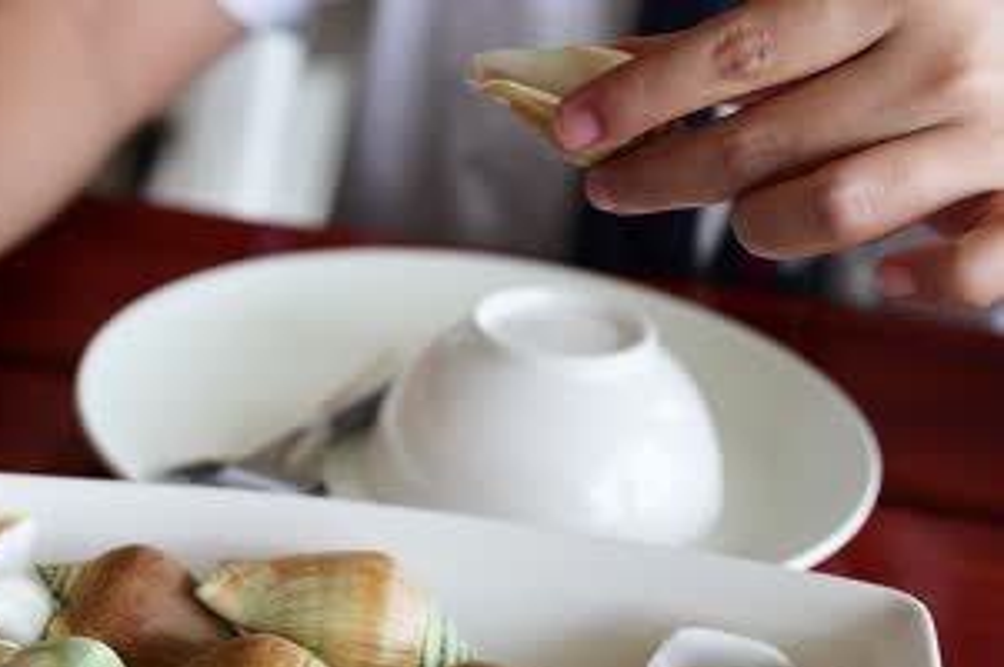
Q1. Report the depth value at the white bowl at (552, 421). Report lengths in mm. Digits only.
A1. 952

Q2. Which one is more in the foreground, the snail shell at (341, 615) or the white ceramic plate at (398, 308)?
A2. snail shell

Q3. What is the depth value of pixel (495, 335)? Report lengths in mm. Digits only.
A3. 965

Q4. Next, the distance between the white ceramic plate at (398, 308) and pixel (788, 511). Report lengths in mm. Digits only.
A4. 171

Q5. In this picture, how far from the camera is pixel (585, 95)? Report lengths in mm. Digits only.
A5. 867

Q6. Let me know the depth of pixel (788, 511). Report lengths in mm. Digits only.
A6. 982

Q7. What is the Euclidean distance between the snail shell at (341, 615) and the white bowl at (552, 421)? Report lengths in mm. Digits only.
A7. 150

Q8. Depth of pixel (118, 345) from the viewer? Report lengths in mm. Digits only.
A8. 1036

